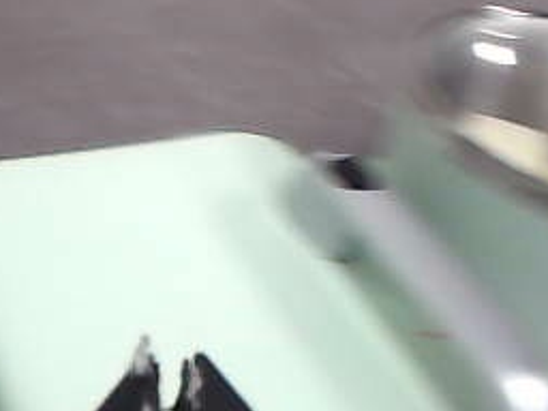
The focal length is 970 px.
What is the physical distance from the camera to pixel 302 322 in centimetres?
34.9

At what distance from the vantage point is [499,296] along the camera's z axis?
378 mm

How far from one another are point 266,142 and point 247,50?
0.823 feet

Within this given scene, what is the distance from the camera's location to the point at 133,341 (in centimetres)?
32.7

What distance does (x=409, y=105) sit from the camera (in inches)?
15.78

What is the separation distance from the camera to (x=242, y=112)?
2.012 feet

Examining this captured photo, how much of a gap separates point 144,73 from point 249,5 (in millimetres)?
138

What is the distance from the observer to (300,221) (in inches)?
15.13

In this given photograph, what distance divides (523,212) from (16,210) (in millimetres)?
186

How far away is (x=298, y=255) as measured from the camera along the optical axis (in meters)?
0.378

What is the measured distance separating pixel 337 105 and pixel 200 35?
0.114 m

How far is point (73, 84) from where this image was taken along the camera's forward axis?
599mm

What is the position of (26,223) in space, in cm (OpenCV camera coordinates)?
(-9.3, 0.7, 36.1)

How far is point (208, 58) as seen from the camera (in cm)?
65.4

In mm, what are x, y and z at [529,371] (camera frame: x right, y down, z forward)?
(75, 49, 303)

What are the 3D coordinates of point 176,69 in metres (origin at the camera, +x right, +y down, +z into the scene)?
(-0.064, -0.090, 0.636)
